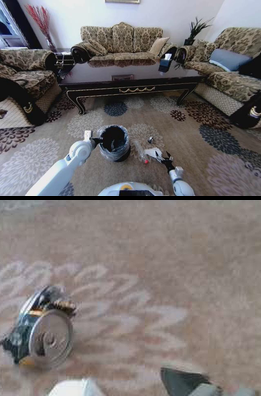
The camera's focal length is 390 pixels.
the scrap at (x=41, y=335) z distance from camera: 34.3 cm.
depth to the spot at (x=41, y=324): 34.1 cm.
point-to-point distance the spot at (x=120, y=228)–the spot at (x=44, y=223): 15.7 cm.
